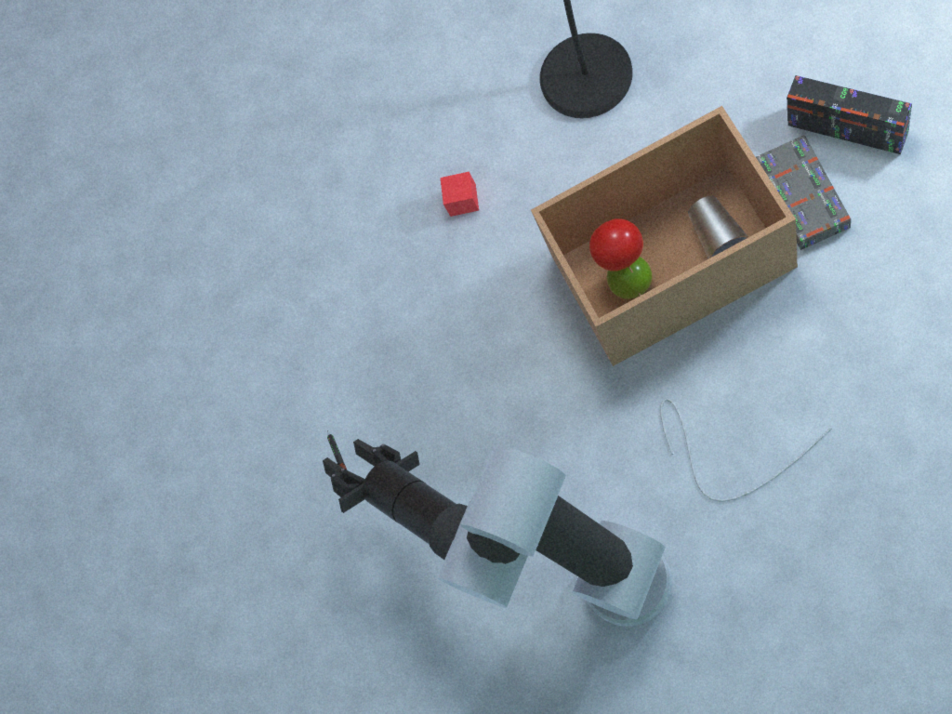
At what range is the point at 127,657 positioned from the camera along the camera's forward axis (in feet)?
6.807

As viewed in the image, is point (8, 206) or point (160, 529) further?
point (8, 206)

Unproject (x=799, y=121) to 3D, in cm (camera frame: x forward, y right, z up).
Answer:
(207.8, 47.5, 34.6)

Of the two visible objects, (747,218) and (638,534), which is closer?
(638,534)

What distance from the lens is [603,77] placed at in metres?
2.182

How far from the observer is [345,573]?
2041 mm

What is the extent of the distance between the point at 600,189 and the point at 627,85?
0.866 feet

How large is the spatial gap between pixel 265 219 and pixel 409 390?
15.24 inches

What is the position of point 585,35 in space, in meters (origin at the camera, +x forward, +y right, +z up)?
(2.213, 0.171, 0.502)

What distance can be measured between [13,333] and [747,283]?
117.3cm

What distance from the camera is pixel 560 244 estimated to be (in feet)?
6.838

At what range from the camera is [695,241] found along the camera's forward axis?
6.821 ft

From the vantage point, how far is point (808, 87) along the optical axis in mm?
2023

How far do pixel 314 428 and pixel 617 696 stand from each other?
59.9cm

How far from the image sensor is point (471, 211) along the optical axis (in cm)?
217.7

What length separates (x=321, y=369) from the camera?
215.3 cm

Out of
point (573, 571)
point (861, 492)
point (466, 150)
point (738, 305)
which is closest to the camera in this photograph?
point (573, 571)

